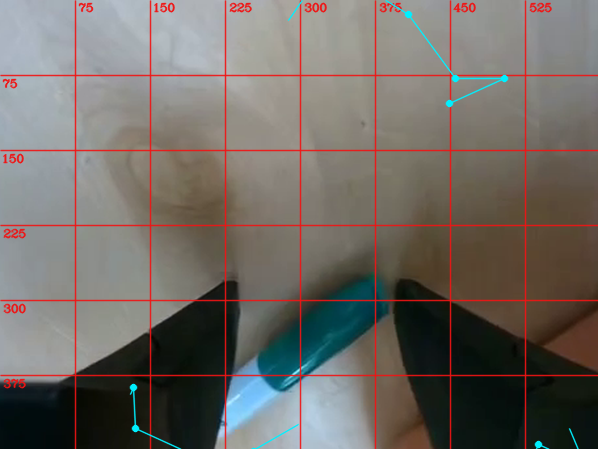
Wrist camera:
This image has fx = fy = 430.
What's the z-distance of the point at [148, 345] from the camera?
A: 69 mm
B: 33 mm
A
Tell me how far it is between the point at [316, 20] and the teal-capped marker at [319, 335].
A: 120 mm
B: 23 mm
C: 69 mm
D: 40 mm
C
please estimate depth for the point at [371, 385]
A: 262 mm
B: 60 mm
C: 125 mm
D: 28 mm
C
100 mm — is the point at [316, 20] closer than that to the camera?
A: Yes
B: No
A
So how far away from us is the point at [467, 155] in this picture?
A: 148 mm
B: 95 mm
B
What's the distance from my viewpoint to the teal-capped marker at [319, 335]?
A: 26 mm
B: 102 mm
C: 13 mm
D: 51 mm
B
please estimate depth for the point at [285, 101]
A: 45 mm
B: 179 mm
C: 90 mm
C
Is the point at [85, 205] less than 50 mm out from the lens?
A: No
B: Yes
A
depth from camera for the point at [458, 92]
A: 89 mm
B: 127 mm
A
